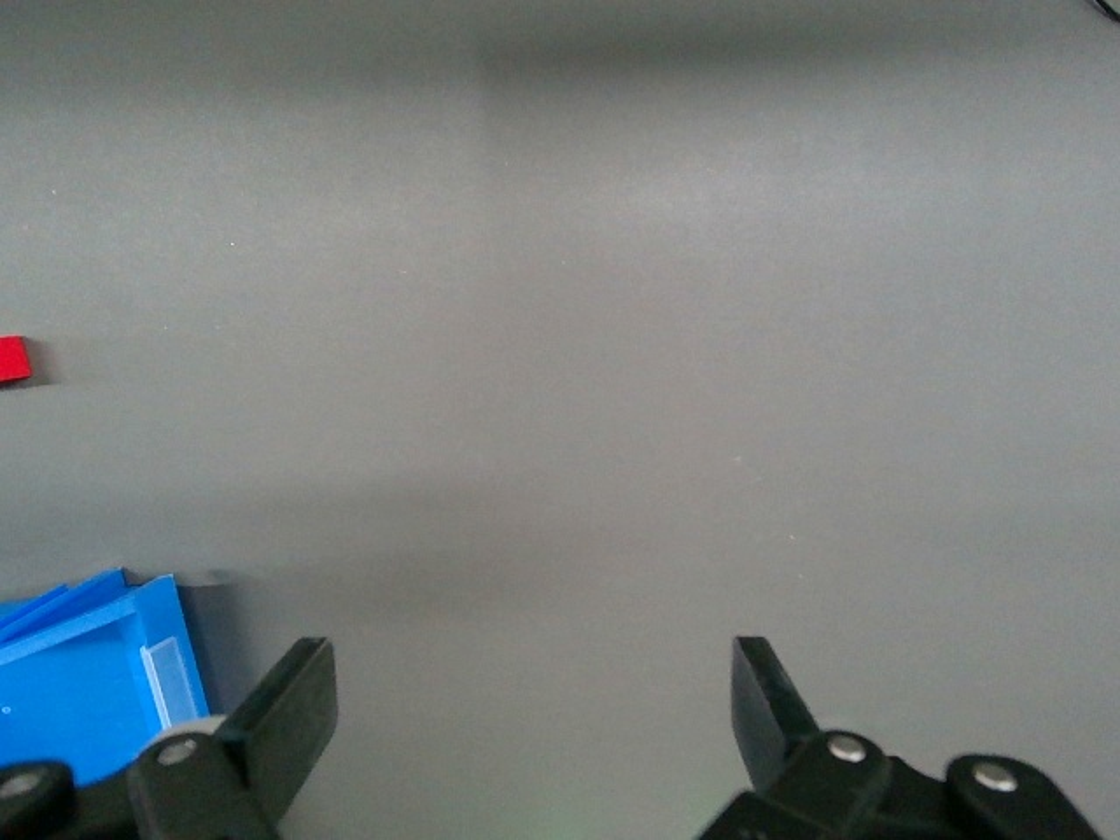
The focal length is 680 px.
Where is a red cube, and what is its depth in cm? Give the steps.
Location: (13, 354)
Endpoints: (15, 336), (15, 380)
Apparent span = 380 - 336 = 44 px
Real span ≈ 3.7 cm
Depth = focal length * real span / apparent span = 680 * 3.7 / 44 = 57.2 cm
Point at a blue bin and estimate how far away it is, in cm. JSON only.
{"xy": [98, 669], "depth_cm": 58.5}
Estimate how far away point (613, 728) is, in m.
0.63
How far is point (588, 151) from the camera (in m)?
0.53
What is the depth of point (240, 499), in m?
0.59
